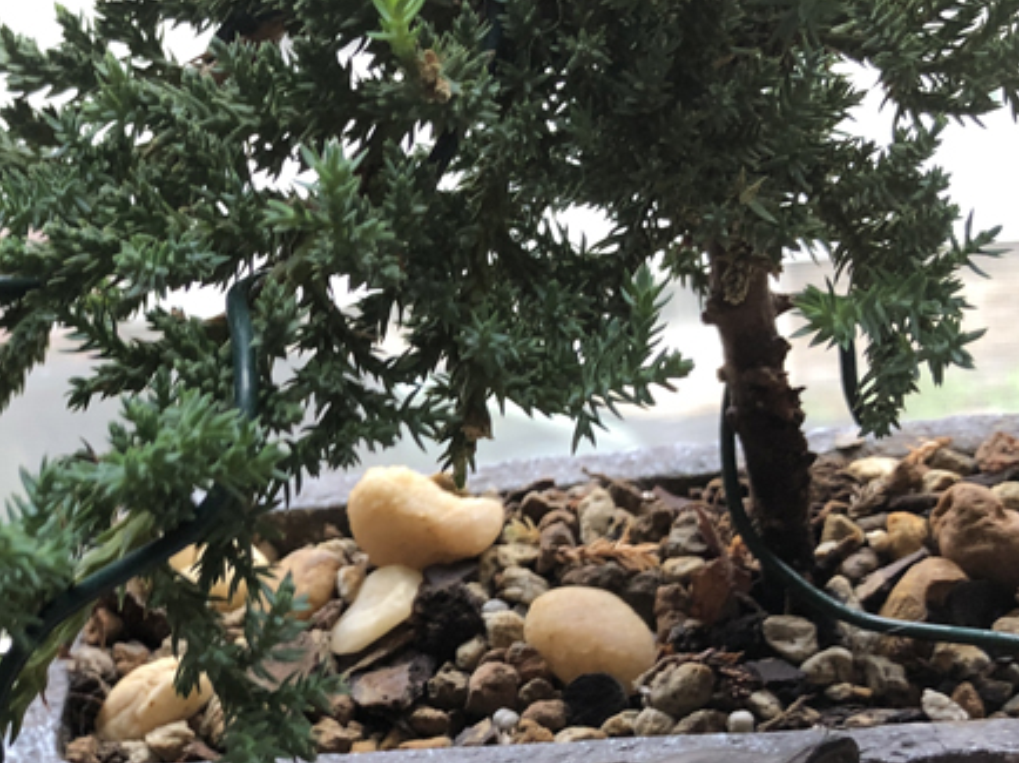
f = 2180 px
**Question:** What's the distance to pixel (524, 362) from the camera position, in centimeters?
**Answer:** 26.1 centimeters

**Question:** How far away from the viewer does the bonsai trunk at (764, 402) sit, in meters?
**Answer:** 0.328 meters

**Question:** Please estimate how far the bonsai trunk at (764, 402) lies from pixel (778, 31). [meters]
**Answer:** 0.073 meters

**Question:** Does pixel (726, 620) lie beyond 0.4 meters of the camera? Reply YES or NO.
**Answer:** NO

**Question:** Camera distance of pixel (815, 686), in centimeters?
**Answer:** 31.7 centimeters

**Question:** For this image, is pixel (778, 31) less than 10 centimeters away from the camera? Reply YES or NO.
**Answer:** NO

